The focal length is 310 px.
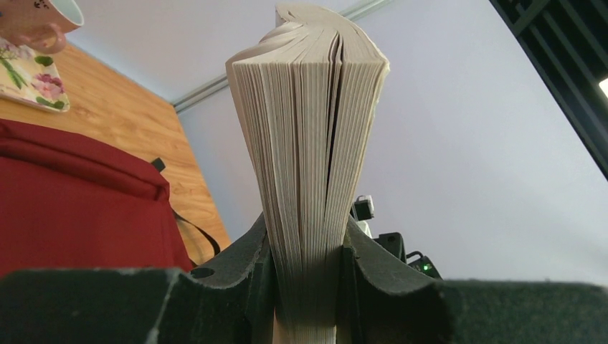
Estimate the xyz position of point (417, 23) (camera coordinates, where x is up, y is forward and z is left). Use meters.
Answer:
(0.426, 0.862, -0.303)

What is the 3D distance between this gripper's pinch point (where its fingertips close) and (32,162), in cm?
30.8

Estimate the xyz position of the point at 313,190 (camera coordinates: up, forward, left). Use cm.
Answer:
(-0.4, 8.4, -0.1)

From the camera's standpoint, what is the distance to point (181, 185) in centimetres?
69.3

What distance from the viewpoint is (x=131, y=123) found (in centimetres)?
61.9

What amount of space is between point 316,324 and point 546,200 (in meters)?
0.90

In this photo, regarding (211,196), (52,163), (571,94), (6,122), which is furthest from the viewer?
(571,94)

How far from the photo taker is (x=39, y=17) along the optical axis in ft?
1.30

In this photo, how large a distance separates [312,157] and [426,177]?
800mm

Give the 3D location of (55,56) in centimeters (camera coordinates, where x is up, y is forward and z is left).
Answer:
(19.1, 49.4, 41.0)

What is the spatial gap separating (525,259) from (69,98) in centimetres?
102.3

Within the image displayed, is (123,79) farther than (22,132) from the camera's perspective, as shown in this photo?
Yes

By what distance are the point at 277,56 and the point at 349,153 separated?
1.17 inches

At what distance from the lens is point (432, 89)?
83.9cm

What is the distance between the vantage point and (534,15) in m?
2.35

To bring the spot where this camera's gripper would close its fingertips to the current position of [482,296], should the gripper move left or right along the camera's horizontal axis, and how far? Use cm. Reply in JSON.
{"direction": "right", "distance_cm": 1.9}

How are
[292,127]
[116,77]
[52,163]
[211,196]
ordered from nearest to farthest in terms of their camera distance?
[292,127], [52,163], [116,77], [211,196]

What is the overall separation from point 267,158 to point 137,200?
439mm

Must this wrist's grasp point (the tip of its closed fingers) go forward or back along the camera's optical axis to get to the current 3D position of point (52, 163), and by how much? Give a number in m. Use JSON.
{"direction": "forward", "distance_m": 0.167}

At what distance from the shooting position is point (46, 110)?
419 mm

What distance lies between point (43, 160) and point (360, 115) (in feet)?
1.18

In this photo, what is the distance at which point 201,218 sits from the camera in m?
0.71

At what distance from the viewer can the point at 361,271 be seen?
7.3 cm

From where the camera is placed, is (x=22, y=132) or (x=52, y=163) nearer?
(x=22, y=132)

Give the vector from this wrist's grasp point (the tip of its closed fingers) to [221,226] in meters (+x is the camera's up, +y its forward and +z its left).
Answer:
(-0.116, 0.649, 0.225)

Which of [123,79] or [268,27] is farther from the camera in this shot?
[268,27]

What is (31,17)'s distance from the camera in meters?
0.39
